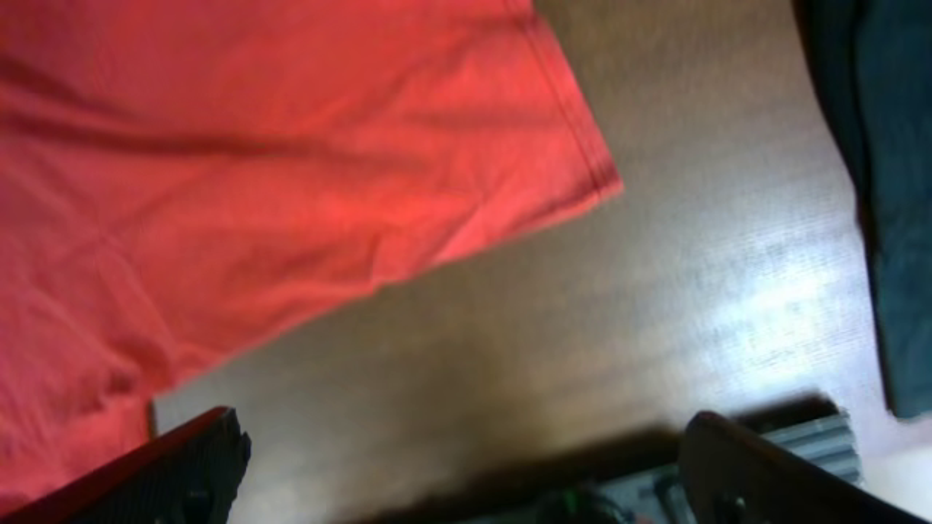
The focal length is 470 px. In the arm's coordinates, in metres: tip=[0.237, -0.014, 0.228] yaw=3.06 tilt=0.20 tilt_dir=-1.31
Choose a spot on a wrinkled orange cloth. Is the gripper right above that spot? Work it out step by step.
Wrinkled orange cloth: pixel (270, 152)
Spot straight below the gripper: (486, 229)
Offset right in the image: about -0.147 m
Offset up in the image: about 0.051 m
Image right, in the arm's axes = (cos(yaw), sin(yaw)) = (cos(3.06), sin(3.06)) = (-0.997, 0.082)
Image up, in the arm's axes = (-sin(yaw), cos(yaw)) = (-0.082, -0.997)
Move = offset right * image right + offset up * image up = -0.147 * (-0.997, 0.082) + 0.051 * (-0.082, -0.997) = (0.142, -0.063) m
New position = tip + move = (0.237, -0.014) + (0.142, -0.063) = (0.379, -0.077) m
Distance to move = sqrt(0.142^2 + (-0.063)^2) = 0.155 m
Lined up (within 0.02 m)? 0.155 >= 0.02, so no
